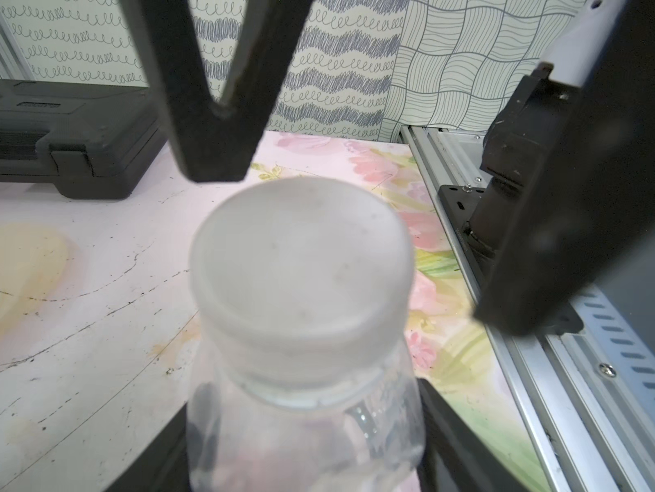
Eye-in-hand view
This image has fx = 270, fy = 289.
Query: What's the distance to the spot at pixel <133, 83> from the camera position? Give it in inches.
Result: 19.7 inches.
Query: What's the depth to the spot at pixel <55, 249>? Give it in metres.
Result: 0.249 metres.
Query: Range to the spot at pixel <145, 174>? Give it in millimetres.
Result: 347 millimetres.
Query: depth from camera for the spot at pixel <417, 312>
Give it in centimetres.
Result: 24.9 centimetres.
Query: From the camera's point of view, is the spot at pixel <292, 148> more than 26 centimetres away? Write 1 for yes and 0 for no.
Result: 1
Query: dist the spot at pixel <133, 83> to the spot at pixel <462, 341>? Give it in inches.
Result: 25.9 inches.
